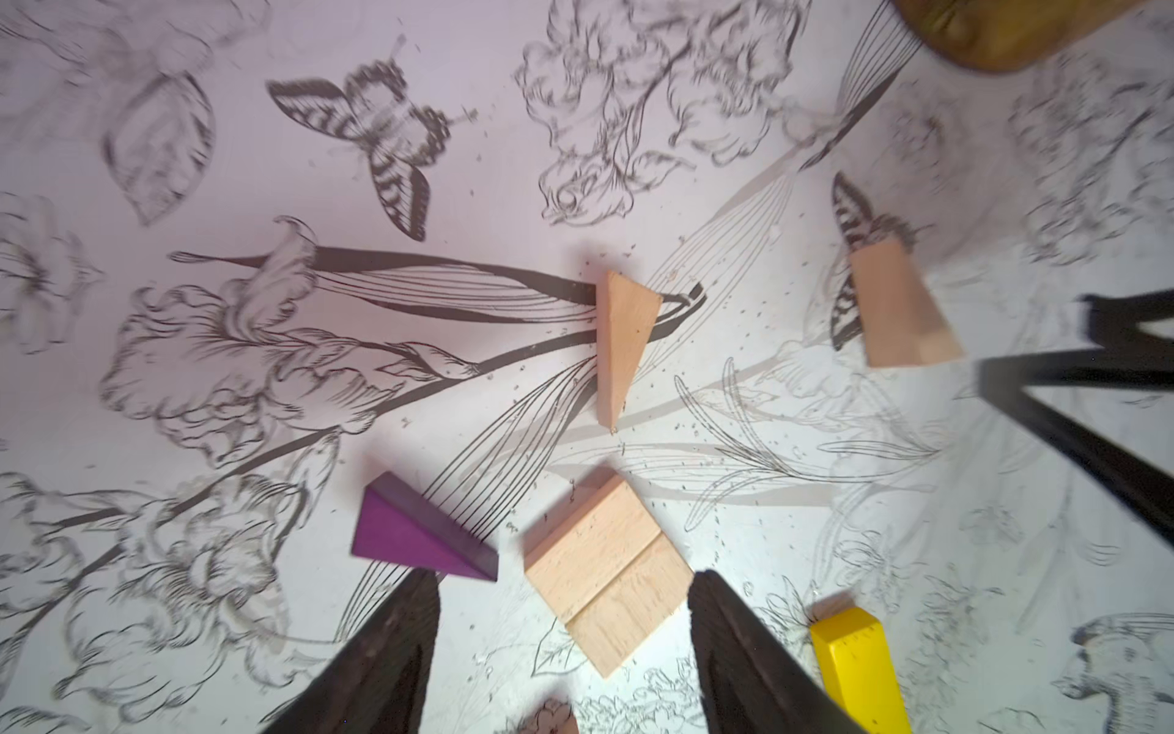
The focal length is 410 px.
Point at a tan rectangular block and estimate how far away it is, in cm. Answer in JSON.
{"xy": [646, 592], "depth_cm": 18.7}
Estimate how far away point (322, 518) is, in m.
0.18
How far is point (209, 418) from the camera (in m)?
0.18
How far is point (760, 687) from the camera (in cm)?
6.3
